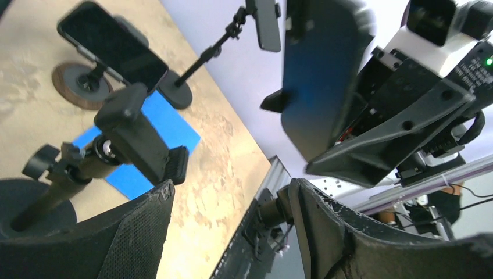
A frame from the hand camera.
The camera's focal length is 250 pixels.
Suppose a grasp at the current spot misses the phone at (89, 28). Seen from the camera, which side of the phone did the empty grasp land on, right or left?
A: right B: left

A

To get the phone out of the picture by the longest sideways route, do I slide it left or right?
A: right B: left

A

